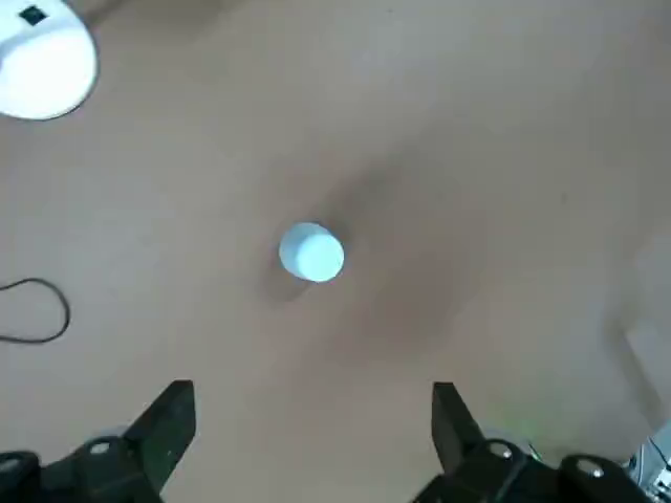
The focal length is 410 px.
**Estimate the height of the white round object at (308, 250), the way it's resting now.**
Approx. 8.4 centimetres

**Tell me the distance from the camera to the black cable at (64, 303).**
Approx. 48.2 centimetres

